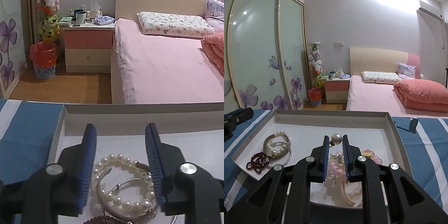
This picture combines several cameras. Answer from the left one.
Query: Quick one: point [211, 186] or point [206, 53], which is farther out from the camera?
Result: Point [206, 53] sits farther back.
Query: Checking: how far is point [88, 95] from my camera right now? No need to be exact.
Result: It's roughly 1.7 meters from the lens.
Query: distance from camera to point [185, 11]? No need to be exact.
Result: Looks like 1.8 meters.
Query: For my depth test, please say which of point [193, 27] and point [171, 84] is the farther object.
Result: Point [193, 27] is further.
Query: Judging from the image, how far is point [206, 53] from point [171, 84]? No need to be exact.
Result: I'd say 0.5 meters.
